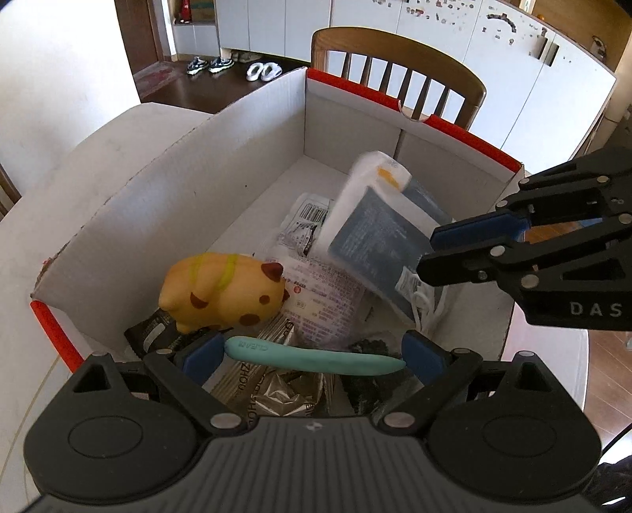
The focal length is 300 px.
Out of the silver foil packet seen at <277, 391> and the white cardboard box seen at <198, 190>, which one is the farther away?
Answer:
The white cardboard box is further away.
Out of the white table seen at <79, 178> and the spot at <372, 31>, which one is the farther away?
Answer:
The spot at <372, 31> is further away.
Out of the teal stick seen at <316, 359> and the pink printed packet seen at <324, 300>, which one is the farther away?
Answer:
The pink printed packet is further away.
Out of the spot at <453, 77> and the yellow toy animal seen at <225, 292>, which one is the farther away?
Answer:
The spot at <453, 77> is further away.
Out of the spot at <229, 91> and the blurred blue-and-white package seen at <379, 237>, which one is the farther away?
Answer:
The spot at <229, 91> is further away.
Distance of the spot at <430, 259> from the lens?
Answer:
It's 13.5 cm away.
